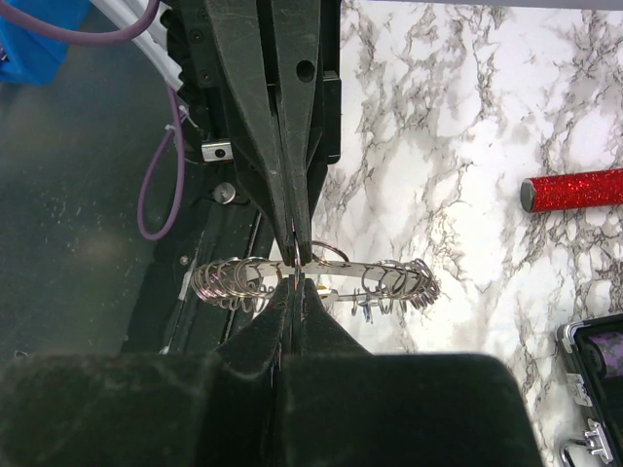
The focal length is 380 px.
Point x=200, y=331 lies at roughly 462 millimetres from the camera.
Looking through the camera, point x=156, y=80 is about 585 millimetres away.
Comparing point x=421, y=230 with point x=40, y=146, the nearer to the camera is point x=421, y=230.
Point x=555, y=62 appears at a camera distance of 487 millimetres.
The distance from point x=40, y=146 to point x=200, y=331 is 402 millimetres.
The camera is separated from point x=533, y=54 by 495 millimetres.
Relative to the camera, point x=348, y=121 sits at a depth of 511 millimetres.
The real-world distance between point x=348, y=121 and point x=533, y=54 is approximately 256 millimetres.
